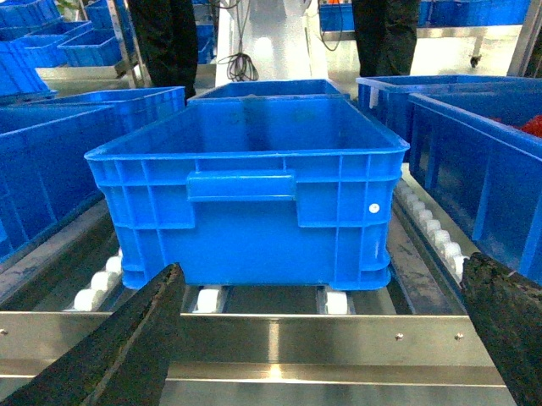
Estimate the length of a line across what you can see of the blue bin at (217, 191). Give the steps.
Physical span ~ 29.0 cm
Edge pixels: (103, 191), (391, 193)
Span in pixels = sqrt((391 - 103)**2 + (193 - 191)**2) = 288 px
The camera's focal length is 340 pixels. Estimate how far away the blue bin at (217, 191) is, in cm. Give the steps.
Depth = focal length * physical span / span in pixels = 340 * 29.0 / 288 = 34.2 cm
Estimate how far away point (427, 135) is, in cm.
62.9
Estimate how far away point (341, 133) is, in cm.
68.3
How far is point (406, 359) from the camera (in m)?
0.322
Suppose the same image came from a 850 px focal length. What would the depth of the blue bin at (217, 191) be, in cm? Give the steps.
Depth = focal length * physical span / span in pixels = 850 * 29.0 / 288 = 85.6 cm
